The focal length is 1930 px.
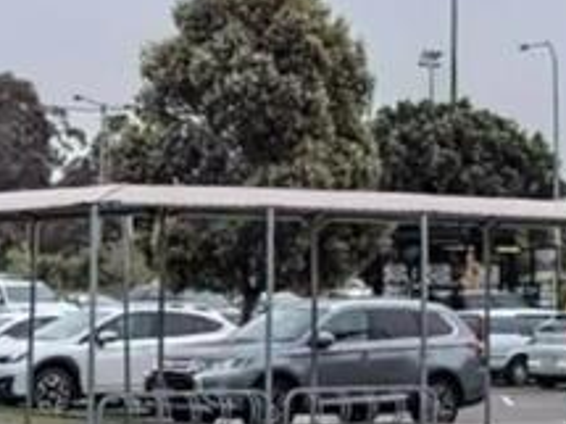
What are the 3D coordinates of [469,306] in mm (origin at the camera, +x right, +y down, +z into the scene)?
(4232, 2144, 43643)

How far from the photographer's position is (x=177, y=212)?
797 inches

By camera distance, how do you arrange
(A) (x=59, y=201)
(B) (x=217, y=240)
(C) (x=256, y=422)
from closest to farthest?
(A) (x=59, y=201) < (C) (x=256, y=422) < (B) (x=217, y=240)

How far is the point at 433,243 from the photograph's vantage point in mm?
34498

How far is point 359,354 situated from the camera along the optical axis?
2420 cm

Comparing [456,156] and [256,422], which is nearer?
[256,422]

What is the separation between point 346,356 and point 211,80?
48.1 feet

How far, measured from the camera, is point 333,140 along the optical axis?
3869 centimetres

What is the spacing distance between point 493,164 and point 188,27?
2540 centimetres

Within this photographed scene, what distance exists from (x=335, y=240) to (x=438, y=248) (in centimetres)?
293

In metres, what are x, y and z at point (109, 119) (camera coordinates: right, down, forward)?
(-4.83, -2.56, 54.50)

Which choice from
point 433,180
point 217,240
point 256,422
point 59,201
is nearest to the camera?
point 59,201

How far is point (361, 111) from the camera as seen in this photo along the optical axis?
3959 centimetres

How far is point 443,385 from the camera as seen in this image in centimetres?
2508

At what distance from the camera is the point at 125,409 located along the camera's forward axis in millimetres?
22386

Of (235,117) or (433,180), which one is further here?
(433,180)

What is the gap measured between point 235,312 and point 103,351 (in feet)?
29.2

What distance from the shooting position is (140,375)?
1061 inches

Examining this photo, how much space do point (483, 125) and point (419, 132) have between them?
2319 millimetres

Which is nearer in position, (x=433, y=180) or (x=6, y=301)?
(x=6, y=301)

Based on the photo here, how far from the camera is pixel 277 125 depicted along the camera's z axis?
38.0 m

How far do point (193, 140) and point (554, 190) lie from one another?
2916 cm

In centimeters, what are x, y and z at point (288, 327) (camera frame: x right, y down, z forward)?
(7, 147, 2452)
